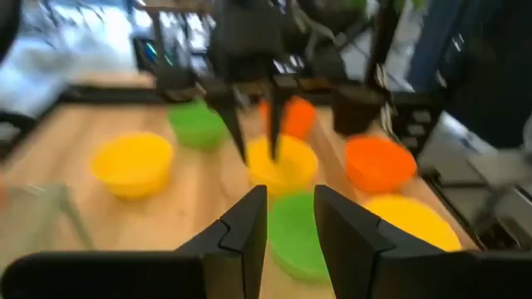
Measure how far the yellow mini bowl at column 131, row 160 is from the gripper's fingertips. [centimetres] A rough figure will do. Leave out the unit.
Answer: 42
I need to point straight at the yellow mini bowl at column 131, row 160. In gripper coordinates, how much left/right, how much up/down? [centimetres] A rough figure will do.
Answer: left by 24 / down by 11
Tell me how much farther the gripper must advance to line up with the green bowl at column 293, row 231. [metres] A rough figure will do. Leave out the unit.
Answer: 0.22
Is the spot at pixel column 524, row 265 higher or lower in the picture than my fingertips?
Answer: lower
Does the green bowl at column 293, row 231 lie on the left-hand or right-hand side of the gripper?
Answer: right
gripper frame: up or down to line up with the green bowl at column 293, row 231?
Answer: down
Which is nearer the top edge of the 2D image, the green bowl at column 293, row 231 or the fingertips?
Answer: the fingertips
